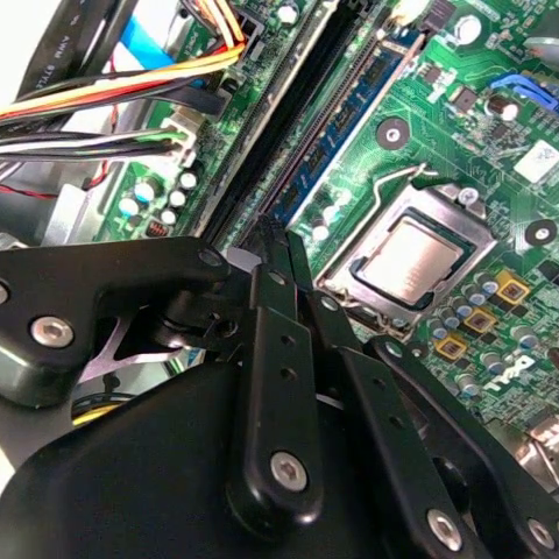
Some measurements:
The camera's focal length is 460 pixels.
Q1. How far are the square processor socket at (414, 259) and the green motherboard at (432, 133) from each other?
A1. 50 mm

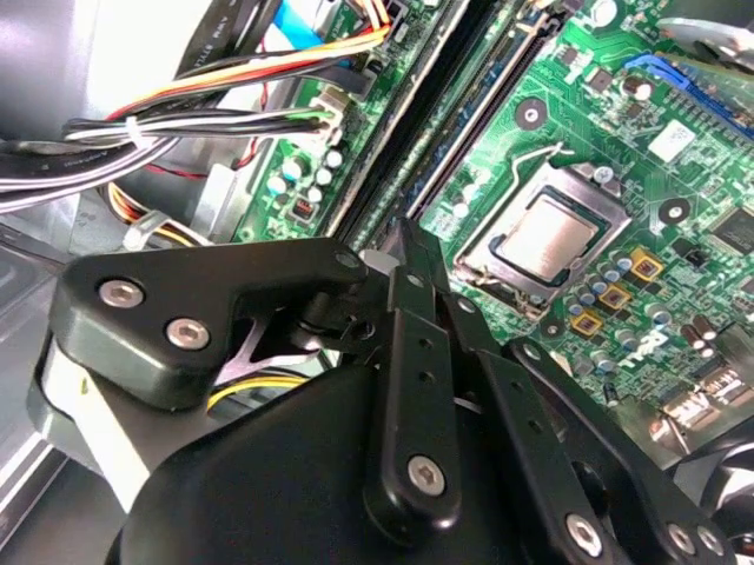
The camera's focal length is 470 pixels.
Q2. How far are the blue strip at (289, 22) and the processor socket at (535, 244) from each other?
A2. 129 mm

